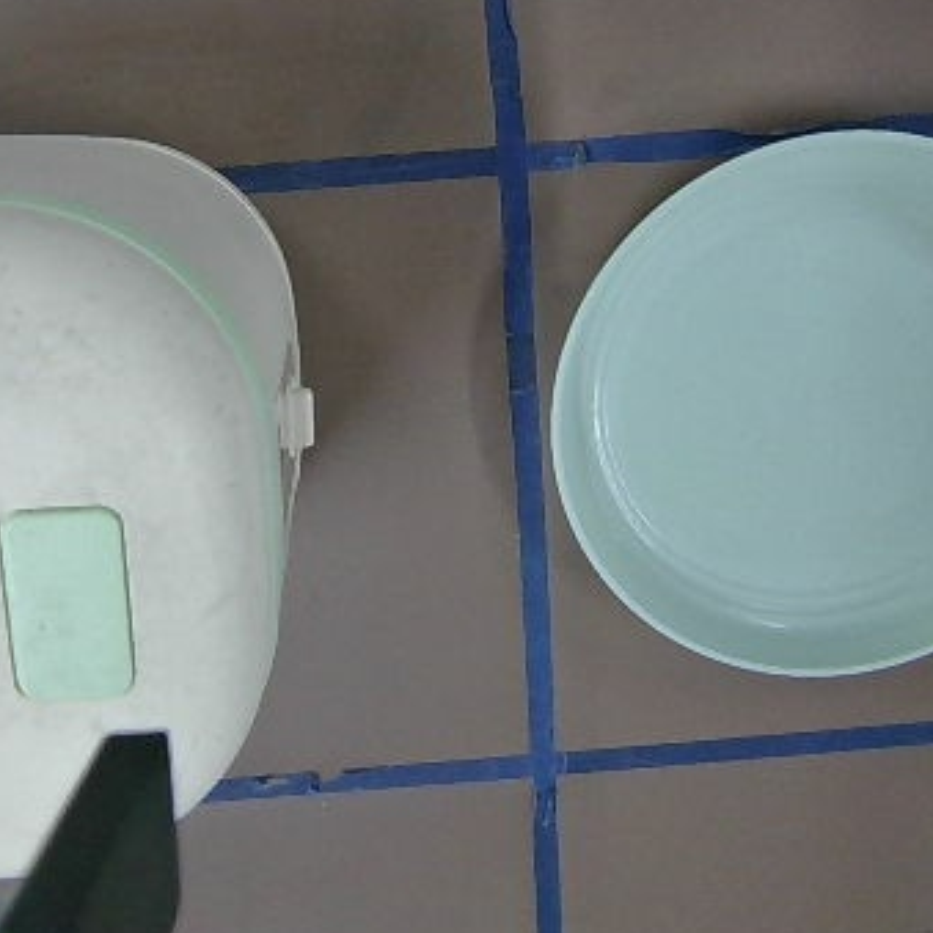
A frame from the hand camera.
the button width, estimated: 1.0 inches.
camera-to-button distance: 10.7 inches.
